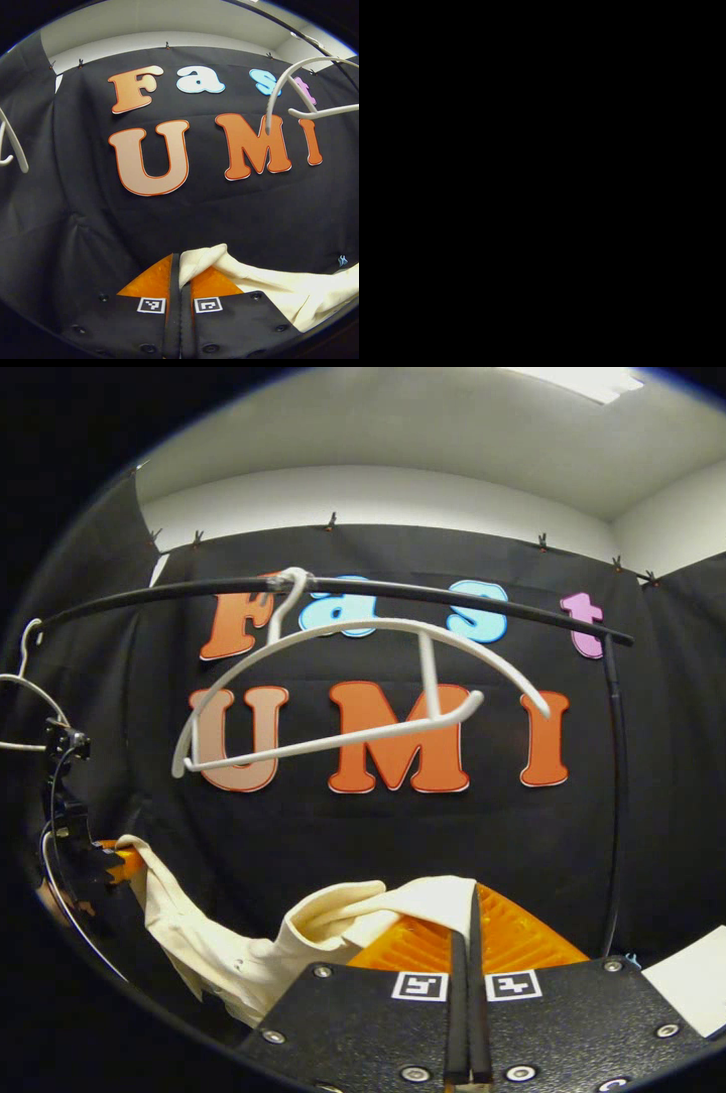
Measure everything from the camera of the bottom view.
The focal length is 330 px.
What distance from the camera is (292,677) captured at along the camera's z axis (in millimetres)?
902

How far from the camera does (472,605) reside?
1.043ft

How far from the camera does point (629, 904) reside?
743mm

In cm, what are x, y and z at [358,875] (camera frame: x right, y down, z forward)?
(-3.8, 47.0, 85.6)

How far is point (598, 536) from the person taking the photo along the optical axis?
1608 millimetres

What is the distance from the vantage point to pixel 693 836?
0.632m

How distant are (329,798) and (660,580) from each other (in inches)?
66.83

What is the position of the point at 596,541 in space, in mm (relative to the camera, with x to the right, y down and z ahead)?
(1641, -1753, 1606)

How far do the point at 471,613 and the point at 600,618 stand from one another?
0.553m

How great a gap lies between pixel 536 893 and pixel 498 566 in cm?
126.4

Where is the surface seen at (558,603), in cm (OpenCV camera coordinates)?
(67.1, -54.1, 92.5)

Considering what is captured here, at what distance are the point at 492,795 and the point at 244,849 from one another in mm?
774

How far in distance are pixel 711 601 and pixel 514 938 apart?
1.484 meters

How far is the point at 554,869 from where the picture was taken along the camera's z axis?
78.4 centimetres

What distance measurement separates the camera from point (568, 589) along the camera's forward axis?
92.3 cm

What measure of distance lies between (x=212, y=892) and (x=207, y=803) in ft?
1.112

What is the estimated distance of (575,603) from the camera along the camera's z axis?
91.8cm

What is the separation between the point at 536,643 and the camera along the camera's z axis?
910 mm
